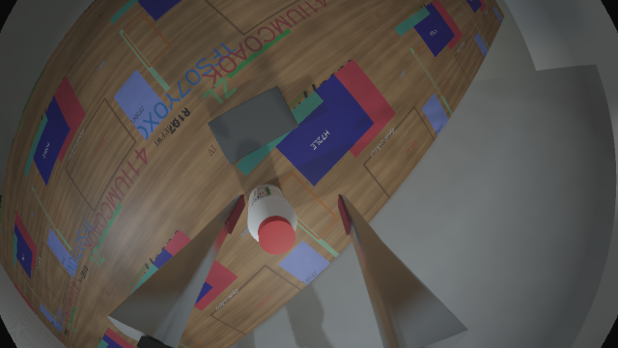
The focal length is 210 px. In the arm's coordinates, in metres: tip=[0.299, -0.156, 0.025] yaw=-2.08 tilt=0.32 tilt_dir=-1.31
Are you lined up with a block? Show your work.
Block: pixel (252, 125)
Where the gripper would land: (275, 178)
Gap right in the image ~ -0.030 m
Gap up in the image ~ 0.066 m
Image right, in the arm's axes = (cos(yaw), sin(yaw)) = (cos(-2.08), sin(-2.08)) = (-0.487, -0.873)
Image up, in the arm's axes = (-sin(yaw), cos(yaw)) = (0.873, -0.487)
Move = gap right * image right + gap up * image up = -0.030 * (-0.487, -0.873) + 0.066 * (0.873, -0.487) = (0.072, -0.006) m
Goal = tip + move = (0.299, -0.156) + (0.072, -0.006) = (0.371, -0.162) m
Distance to move = sqrt(0.072**2 + (-0.006)**2) = 0.072 m
Lined up (within 0.02 m)? 0.072 >= 0.02, so no
